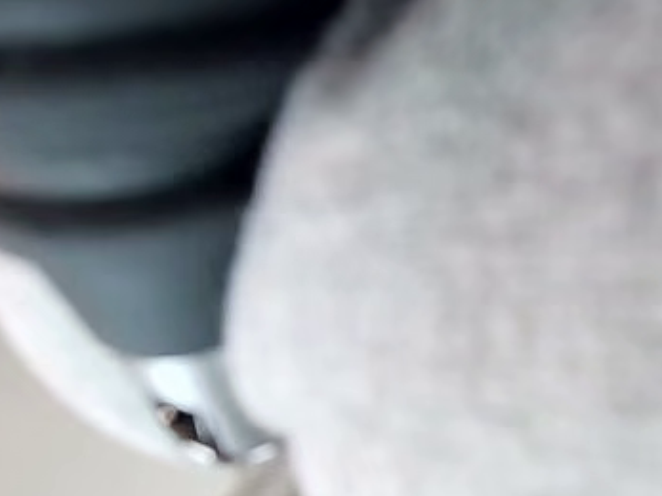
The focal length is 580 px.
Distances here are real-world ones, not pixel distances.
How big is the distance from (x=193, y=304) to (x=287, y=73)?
0.096ft

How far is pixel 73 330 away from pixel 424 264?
0.191ft

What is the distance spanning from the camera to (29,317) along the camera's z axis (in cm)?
9.3

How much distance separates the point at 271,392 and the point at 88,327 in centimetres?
2.6

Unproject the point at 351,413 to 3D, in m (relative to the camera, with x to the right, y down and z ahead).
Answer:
(0.002, 0.018, 0.060)

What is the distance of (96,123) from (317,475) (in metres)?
0.044

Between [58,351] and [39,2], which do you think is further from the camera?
[58,351]

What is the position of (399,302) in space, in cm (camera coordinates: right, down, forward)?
(0.7, 0.6, 5.9)

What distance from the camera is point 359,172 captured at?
0.064m

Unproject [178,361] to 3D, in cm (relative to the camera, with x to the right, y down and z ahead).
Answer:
(-2.1, 1.6, 8.1)

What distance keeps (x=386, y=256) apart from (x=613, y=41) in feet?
0.095

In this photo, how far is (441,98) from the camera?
57 mm

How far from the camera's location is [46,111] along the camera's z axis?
58 mm

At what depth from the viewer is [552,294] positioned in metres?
0.051

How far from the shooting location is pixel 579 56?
4.8cm

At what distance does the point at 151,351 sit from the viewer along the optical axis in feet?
0.262

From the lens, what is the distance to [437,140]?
5.7 cm

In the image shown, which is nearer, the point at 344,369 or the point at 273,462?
the point at 344,369

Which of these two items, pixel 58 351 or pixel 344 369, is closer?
pixel 344 369

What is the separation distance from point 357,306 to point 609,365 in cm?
2.5

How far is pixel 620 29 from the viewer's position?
0.152ft
